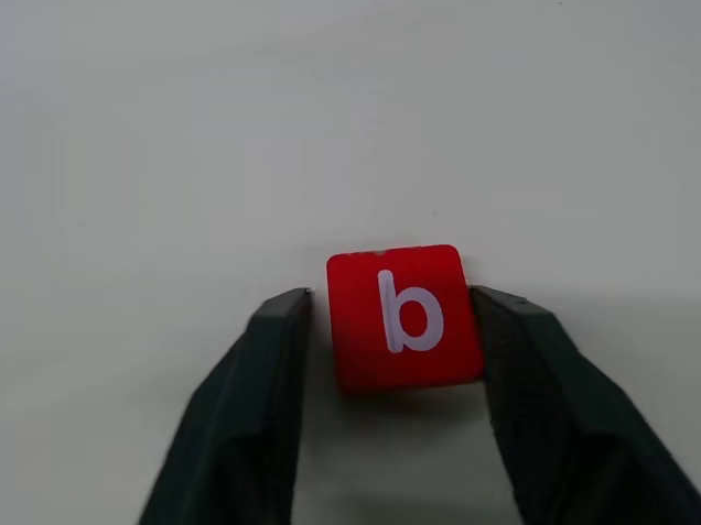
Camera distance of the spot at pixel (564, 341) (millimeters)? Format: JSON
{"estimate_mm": 72}
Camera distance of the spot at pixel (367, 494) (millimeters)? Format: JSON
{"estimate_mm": 88}
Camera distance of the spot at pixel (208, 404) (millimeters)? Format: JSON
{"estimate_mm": 66}
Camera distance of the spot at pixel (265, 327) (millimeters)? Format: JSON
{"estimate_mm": 78}
